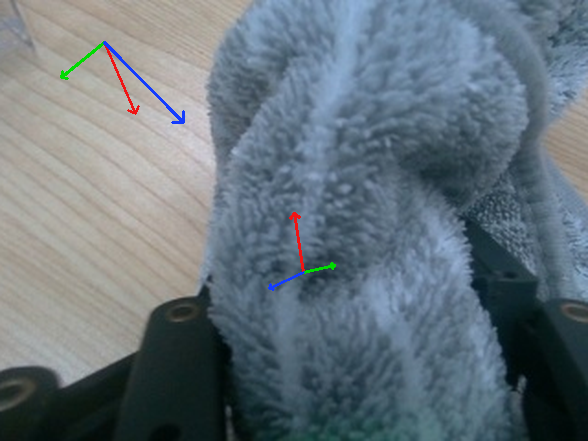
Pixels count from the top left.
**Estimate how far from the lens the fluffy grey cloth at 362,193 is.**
6.0 cm

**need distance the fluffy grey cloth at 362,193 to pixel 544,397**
4.7 cm

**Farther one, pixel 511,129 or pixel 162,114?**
Pixel 162,114

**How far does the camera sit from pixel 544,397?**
6.5 cm

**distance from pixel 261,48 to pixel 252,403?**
5.8 cm

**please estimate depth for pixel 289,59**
6.6 cm

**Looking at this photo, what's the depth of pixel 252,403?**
6.3 cm

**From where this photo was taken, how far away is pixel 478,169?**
6.6 cm

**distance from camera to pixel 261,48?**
6.8 cm

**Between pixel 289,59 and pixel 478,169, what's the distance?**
3.7 cm

